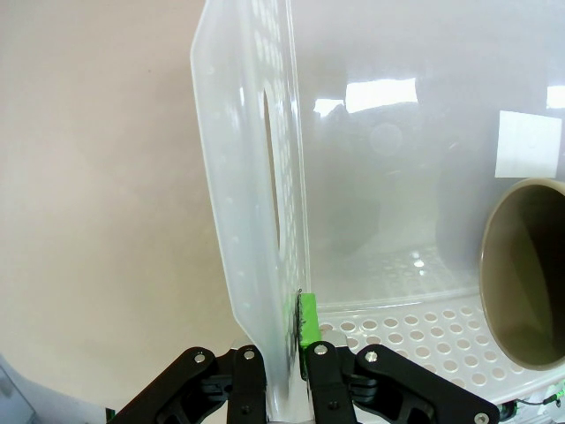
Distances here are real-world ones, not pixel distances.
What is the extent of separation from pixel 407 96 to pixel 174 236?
6.26 inches

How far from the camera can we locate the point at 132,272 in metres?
0.201

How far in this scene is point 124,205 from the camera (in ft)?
0.596

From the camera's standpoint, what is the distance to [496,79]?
0.151 meters

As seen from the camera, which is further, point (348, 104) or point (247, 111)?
point (348, 104)

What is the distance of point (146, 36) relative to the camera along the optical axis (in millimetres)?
141

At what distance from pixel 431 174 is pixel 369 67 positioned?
0.074 metres

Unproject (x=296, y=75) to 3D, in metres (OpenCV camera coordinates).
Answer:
(0.008, -0.077, 0.164)

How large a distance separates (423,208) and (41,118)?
0.258 metres

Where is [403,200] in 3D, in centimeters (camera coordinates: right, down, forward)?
(7.4, -1.0, 18.7)

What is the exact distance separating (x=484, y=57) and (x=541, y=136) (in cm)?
6.9

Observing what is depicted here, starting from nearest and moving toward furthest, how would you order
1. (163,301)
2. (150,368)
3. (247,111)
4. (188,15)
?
(247,111) → (188,15) → (163,301) → (150,368)

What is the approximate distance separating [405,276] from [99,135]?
0.215 metres

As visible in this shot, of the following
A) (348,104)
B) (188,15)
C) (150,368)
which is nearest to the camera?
(188,15)

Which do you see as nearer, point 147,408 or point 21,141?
point 147,408

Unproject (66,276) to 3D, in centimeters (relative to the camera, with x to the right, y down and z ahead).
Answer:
(-17.3, 4.8, 21.3)

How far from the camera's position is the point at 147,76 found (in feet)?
0.491

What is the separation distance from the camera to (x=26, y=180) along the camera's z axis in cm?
18.4

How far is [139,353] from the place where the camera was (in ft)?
0.773

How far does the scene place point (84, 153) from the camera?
171 mm

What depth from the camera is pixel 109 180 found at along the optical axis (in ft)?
0.578

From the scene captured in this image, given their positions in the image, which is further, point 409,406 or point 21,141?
point 21,141

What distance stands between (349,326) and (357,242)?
0.055 meters
